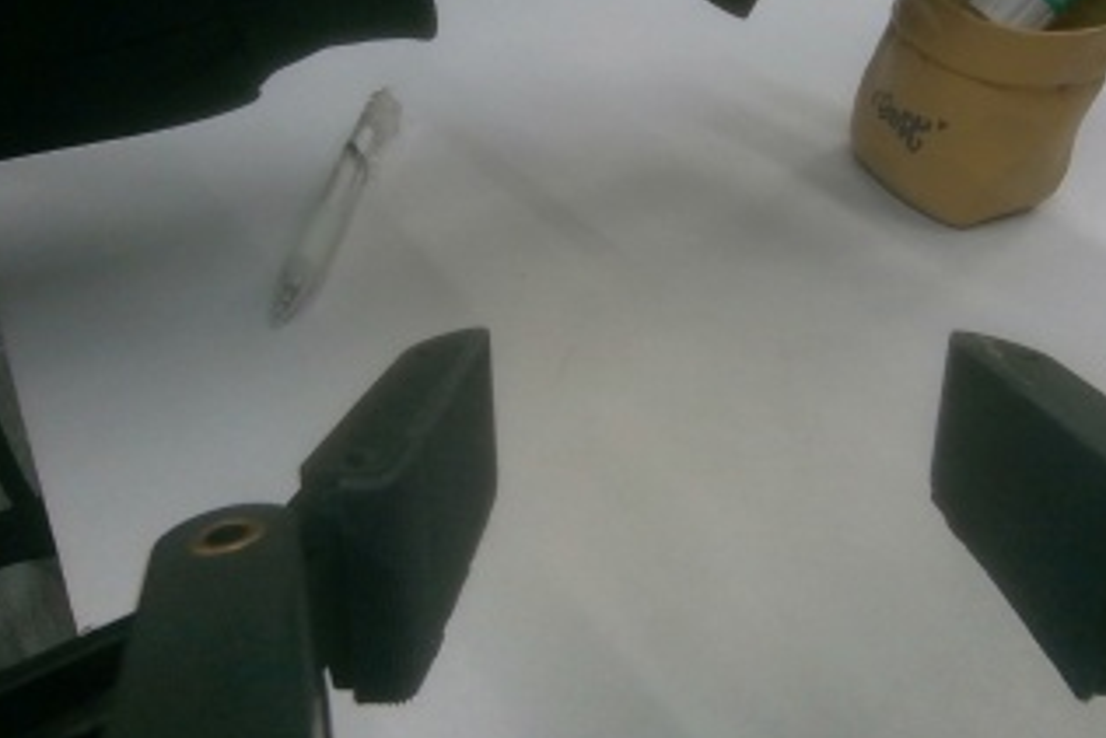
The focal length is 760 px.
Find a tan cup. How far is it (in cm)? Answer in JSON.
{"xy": [978, 89], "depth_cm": 25.3}
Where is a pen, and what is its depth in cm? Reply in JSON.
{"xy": [309, 257], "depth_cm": 25.2}
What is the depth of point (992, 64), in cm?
24.7
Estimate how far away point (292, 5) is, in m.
0.23
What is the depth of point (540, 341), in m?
0.24
